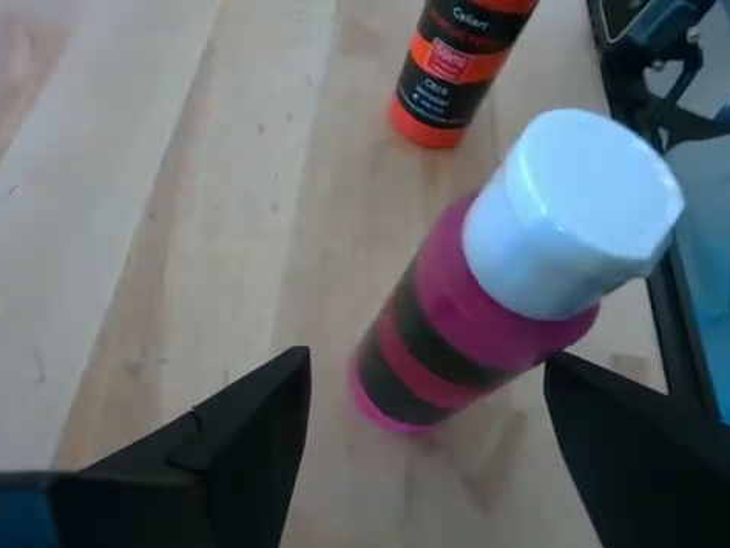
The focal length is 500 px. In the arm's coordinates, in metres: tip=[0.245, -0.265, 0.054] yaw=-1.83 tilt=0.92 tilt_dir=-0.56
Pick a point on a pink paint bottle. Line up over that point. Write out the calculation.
Pink paint bottle: at (505, 294)
Going straight down, the gripper lands at: (430, 369)
Error right in the image: about -0.006 m (measured parallel to the ground, though from here the point appears right of the landing spot)
Error up in the image: about -0.002 m
Image right, in the arm's axes = (cos(yaw), sin(yaw)) = (cos(-1.83), sin(-1.83)) = (-0.256, -0.967)
Image up, in the arm's axes = (-sin(yaw), cos(yaw)) = (0.967, -0.256)
Move = error right * image right + error up * image up = -0.006 * (-0.256, -0.967) + (-0.002) * (0.967, -0.256) = (0.000, 0.006) m
New position = tip + move = (0.245, -0.265) + (0.000, 0.006) = (0.245, -0.259) m
Distance to move = sqrt(0.000^2 + 0.006^2) = 0.006 m
Lined up to begin with (within 0.02 m)? 0.006 < 0.02, so yes
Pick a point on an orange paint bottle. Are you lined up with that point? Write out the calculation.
Orange paint bottle: at (456, 70)
Going straight down, the gripper lands at: (430, 369)
Error right in the image: about 0.014 m
Error up in the image: about 0.106 m
Image right, in the arm's axes = (cos(yaw), sin(yaw)) = (cos(-1.83), sin(-1.83)) = (-0.256, -0.967)
Image up, in the arm's axes = (-sin(yaw), cos(yaw)) = (0.967, -0.256)
Move = error right * image right + error up * image up = 0.014 * (-0.256, -0.967) + 0.106 * (0.967, -0.256) = (0.099, -0.041) m
New position = tip + move = (0.245, -0.265) + (0.099, -0.041) = (0.344, -0.306) m
Distance to move = sqrt(0.099^2 + (-0.041)^2) = 0.107 m
Lined up (within 0.02 m)? 0.107 >= 0.02, so no
